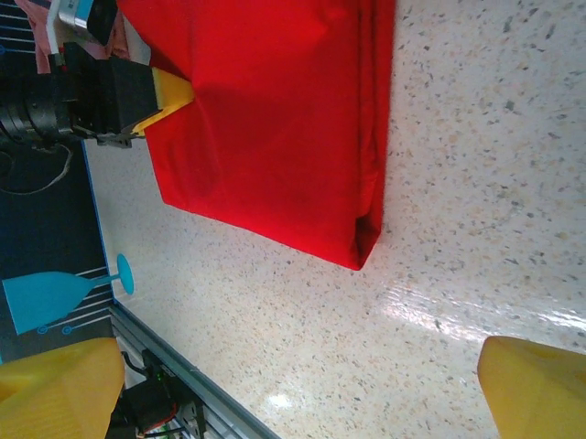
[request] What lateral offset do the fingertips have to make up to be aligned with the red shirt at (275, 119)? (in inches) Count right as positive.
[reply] -0.6
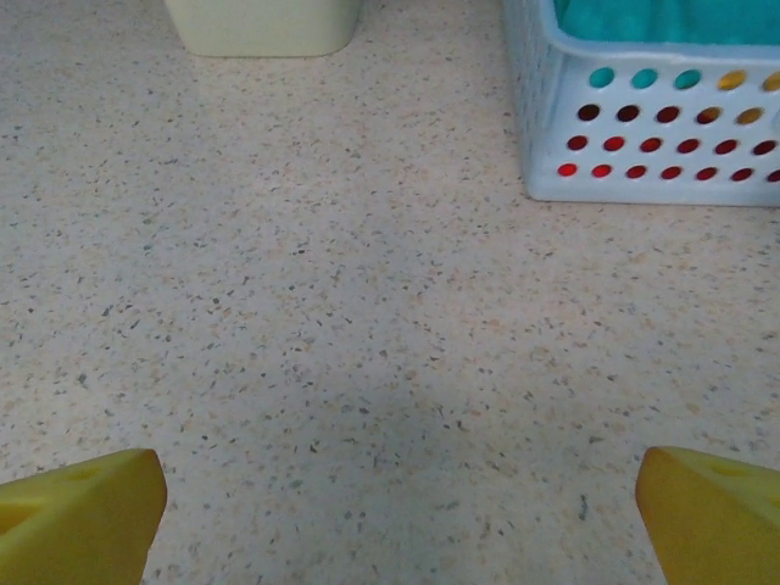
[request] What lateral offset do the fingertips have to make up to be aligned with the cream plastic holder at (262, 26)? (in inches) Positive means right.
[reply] -3.3
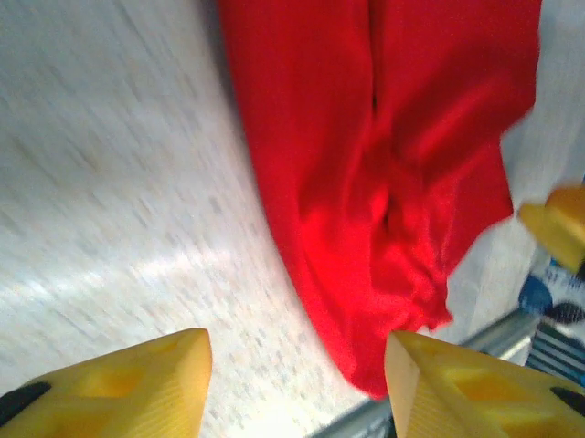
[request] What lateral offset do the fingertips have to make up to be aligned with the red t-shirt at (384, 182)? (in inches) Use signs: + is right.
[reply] 1.8
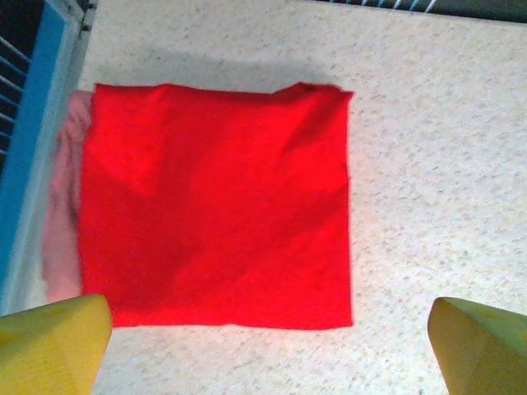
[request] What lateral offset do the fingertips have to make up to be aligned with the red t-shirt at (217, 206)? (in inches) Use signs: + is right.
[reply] -1.7
